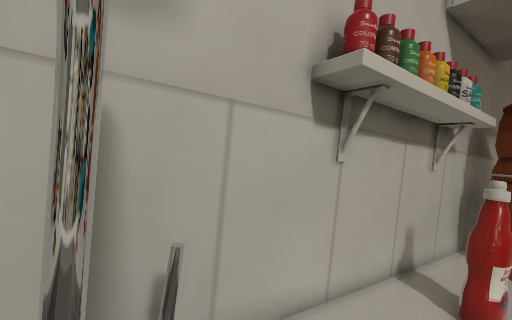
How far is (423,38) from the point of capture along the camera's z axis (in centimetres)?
49.7

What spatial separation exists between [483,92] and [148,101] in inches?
36.52

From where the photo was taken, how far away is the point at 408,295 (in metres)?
0.439

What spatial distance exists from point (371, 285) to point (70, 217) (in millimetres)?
508

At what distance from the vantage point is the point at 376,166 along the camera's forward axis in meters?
0.440

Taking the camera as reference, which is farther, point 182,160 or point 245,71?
point 245,71

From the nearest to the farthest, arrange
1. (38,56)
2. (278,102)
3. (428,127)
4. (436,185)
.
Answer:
(38,56), (278,102), (428,127), (436,185)

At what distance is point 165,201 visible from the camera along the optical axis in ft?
0.795

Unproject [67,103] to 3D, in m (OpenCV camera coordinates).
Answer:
(-0.103, -0.031, 0.131)

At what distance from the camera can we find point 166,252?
0.247 meters

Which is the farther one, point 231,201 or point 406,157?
point 406,157

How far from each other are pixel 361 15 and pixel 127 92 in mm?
287

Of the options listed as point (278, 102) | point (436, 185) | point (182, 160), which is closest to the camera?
point (182, 160)

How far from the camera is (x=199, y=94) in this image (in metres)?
0.252

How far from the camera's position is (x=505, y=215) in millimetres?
360

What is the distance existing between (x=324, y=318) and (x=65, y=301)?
0.336 meters

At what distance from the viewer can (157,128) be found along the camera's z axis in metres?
0.233

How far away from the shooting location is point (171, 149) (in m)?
0.241

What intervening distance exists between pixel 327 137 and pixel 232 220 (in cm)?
18.9

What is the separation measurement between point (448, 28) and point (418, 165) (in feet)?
1.081

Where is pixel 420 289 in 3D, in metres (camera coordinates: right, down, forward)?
(0.318, 0.250, 0.465)

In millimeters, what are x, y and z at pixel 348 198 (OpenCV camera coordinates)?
(155, 64, 403)

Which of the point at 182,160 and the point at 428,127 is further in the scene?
the point at 428,127
